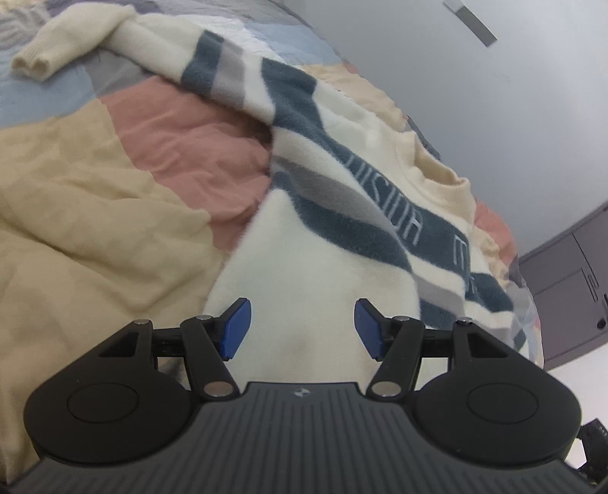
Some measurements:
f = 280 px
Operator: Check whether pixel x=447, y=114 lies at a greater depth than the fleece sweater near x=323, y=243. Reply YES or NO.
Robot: YES
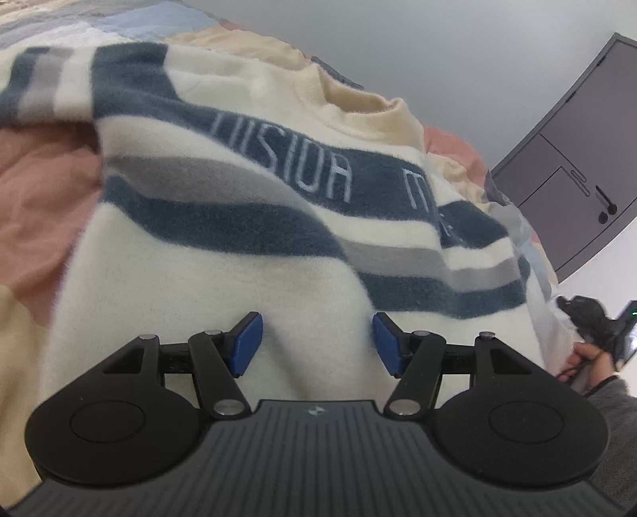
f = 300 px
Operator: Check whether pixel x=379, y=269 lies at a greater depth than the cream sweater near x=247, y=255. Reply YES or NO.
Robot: YES
